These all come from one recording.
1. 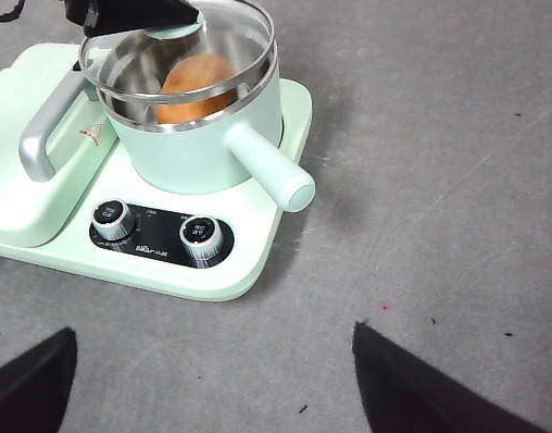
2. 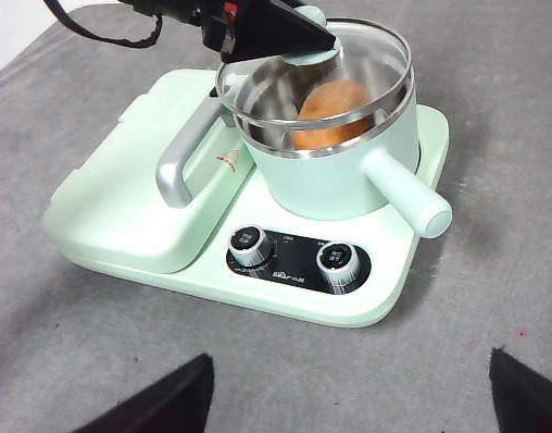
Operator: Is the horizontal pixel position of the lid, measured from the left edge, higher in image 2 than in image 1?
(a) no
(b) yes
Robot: b
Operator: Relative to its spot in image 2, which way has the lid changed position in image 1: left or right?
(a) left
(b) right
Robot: a
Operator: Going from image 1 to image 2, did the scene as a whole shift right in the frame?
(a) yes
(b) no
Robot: a
